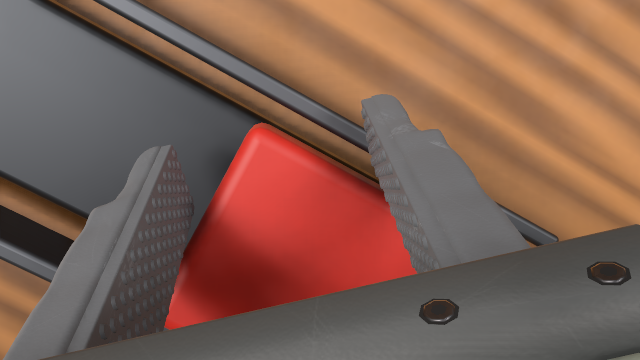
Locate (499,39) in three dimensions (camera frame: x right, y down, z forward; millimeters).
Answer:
(80, -62, 252)

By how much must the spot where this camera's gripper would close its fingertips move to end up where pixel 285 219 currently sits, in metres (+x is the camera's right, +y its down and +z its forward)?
(0.004, 0.020, -0.013)

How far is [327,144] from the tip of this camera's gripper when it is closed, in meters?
0.07

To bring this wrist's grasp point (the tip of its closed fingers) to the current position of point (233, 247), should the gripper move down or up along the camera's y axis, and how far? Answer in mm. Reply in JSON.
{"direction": "down", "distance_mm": 28}

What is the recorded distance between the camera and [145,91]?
21.9 centimetres

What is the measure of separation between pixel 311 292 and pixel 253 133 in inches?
2.04

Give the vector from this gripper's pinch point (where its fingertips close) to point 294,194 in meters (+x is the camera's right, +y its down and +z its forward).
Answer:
(0.007, 0.012, -0.014)

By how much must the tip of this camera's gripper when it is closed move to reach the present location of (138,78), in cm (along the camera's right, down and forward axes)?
(-5.5, -3.1, 3.3)

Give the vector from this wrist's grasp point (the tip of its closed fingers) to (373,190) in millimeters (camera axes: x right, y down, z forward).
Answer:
(31, 11, -10)

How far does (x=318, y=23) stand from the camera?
245 mm

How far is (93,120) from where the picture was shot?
0.22 meters

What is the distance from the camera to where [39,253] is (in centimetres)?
19.8

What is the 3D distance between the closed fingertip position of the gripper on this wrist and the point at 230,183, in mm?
22

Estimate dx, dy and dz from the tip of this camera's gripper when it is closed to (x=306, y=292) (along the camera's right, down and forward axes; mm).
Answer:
(10, 43, -9)

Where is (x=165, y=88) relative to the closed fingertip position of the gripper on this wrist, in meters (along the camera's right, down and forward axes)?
(-0.045, -0.027, 0.034)

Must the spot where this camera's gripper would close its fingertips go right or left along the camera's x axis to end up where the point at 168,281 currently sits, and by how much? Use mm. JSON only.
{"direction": "left", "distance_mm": 24}

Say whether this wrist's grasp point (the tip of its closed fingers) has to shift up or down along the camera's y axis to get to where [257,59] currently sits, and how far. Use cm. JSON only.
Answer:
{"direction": "up", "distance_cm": 4.4}

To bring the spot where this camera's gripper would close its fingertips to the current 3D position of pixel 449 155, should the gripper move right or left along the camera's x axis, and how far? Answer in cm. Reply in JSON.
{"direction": "right", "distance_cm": 4.4}

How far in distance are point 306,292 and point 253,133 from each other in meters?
0.05

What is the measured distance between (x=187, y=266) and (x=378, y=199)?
0.201 ft
